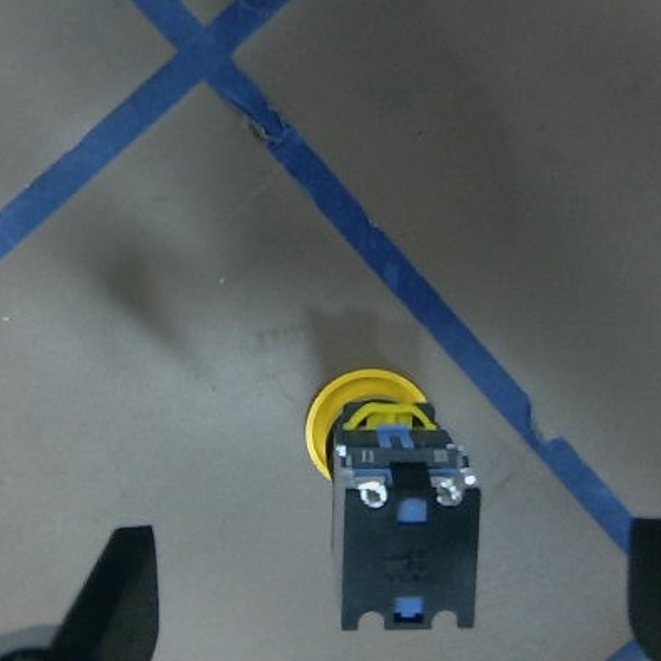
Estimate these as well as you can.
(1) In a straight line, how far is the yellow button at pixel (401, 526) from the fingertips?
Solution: My estimate: 0.5 cm.
